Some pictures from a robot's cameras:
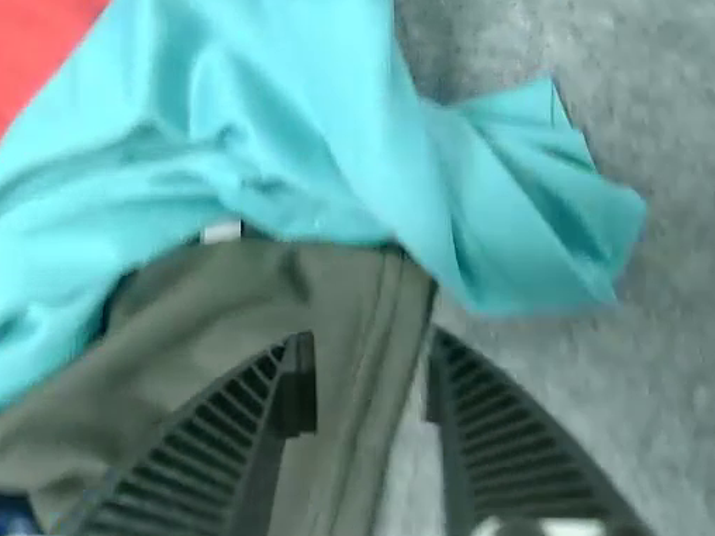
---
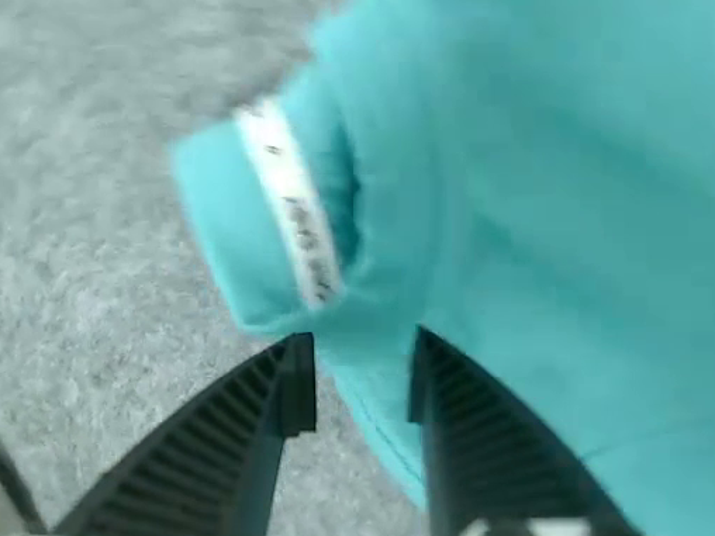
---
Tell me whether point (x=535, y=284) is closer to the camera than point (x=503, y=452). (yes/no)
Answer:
No.
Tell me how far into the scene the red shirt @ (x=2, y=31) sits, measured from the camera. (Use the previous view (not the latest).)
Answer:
9.7 inches.
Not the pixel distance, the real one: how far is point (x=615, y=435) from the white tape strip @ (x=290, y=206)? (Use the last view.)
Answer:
3.5 inches.
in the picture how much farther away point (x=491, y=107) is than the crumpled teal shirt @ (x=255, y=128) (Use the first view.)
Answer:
1.2 inches.
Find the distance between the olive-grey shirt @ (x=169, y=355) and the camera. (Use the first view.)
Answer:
8.9 inches.
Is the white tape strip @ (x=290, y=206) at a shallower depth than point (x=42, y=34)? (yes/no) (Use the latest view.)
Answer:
Yes.
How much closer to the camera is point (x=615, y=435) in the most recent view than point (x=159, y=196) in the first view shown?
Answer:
2.6 inches.
